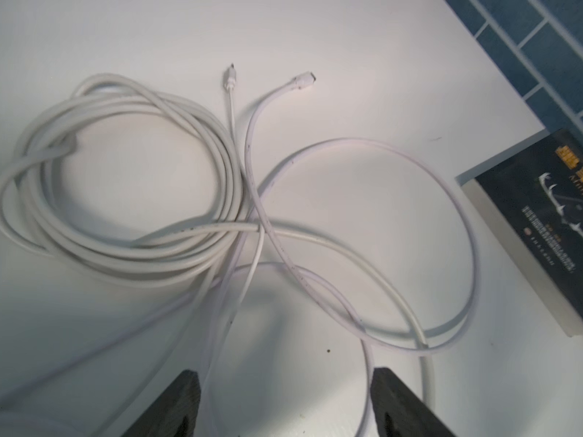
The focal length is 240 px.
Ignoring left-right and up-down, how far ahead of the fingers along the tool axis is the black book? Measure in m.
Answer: 0.142 m
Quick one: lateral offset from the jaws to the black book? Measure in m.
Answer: right 0.259 m
